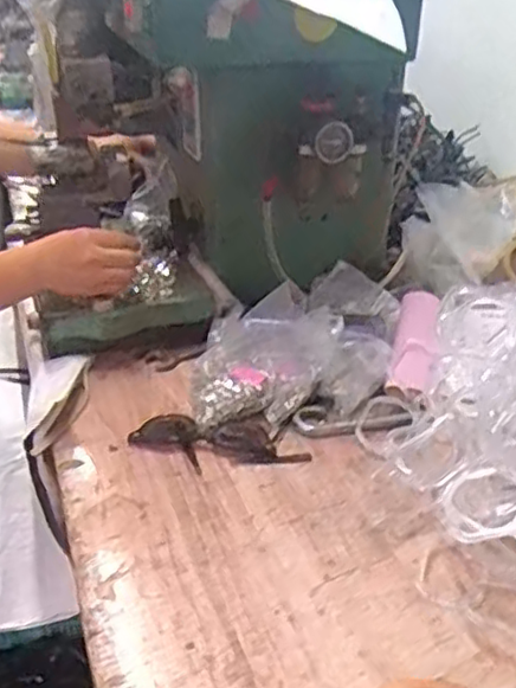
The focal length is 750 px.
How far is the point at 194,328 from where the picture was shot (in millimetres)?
1016

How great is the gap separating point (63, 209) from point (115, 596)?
2.406ft

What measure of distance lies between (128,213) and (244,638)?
2.828 feet

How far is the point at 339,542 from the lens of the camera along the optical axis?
698 millimetres

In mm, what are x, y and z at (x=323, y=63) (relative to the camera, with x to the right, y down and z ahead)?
(78, -330, 900)

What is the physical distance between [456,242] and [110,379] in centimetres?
59.1

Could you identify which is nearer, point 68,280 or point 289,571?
point 289,571

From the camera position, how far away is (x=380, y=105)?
939mm

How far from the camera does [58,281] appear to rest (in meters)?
0.964

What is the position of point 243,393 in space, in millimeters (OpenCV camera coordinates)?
(-17, 59, 878)

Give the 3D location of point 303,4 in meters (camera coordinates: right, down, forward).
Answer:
(0.049, -0.365, 0.825)

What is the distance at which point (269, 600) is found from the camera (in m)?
0.633

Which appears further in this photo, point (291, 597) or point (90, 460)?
point (90, 460)

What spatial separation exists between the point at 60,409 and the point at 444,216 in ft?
2.358

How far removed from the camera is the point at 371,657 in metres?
0.582

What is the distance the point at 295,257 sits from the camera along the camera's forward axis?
1122 millimetres

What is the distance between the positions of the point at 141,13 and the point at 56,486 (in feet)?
1.786

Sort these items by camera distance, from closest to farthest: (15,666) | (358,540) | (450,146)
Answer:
(358,540) < (15,666) < (450,146)

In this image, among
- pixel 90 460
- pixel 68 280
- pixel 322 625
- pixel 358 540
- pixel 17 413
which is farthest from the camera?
pixel 17 413

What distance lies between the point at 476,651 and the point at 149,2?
0.751 meters

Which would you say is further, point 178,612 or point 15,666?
point 15,666

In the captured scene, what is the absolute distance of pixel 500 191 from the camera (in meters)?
1.253

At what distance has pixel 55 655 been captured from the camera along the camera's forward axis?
1.434 metres
